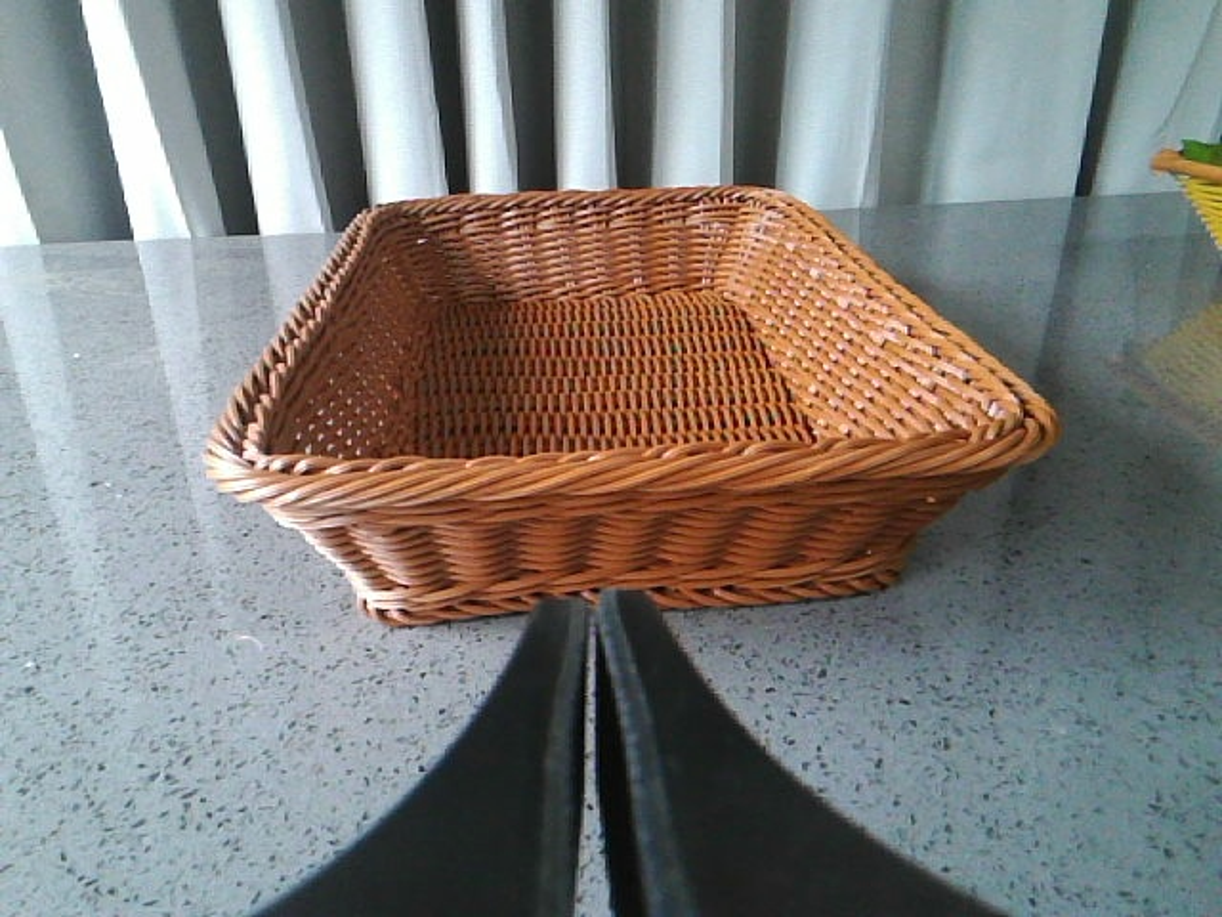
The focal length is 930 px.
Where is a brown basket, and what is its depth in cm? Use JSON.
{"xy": [676, 396], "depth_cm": 42.3}
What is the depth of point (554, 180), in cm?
76.6
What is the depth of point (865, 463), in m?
0.250
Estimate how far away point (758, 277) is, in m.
0.510
